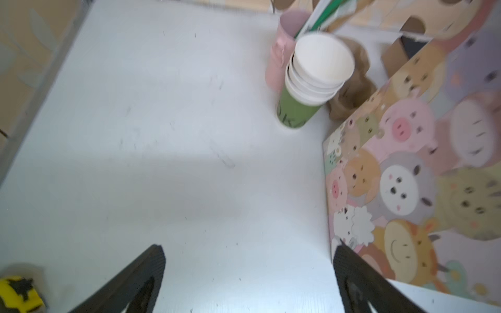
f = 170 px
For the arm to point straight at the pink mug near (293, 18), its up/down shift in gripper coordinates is 16 cm up.
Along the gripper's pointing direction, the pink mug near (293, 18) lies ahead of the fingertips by 34 cm.
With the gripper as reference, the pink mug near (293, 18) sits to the right.
